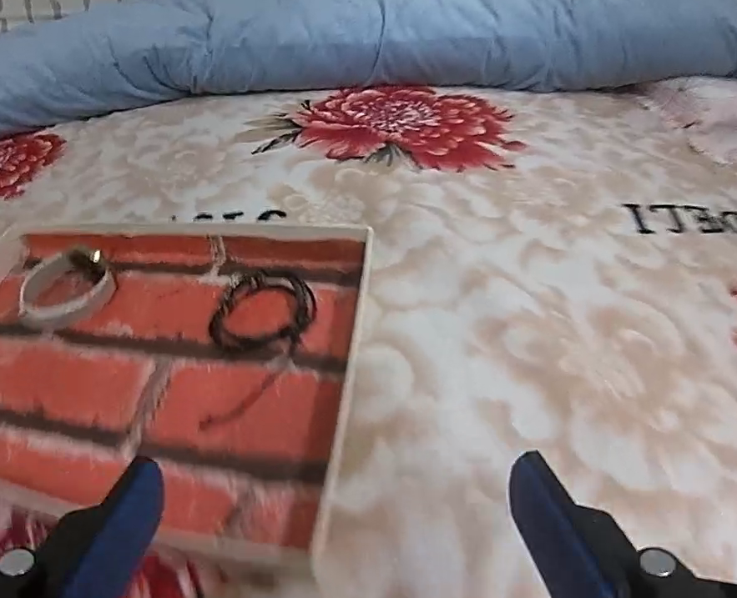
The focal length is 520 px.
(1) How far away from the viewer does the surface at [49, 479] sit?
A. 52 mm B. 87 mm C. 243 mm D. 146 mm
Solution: C. 243 mm
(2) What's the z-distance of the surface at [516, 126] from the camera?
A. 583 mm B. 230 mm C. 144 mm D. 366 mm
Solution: A. 583 mm
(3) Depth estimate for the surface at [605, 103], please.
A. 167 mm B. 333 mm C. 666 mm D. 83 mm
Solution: C. 666 mm
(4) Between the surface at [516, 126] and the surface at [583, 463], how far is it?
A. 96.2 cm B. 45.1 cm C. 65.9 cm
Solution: B. 45.1 cm
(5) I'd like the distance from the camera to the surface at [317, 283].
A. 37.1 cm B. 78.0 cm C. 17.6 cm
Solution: A. 37.1 cm
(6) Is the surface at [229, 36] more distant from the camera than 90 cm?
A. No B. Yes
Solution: A. No
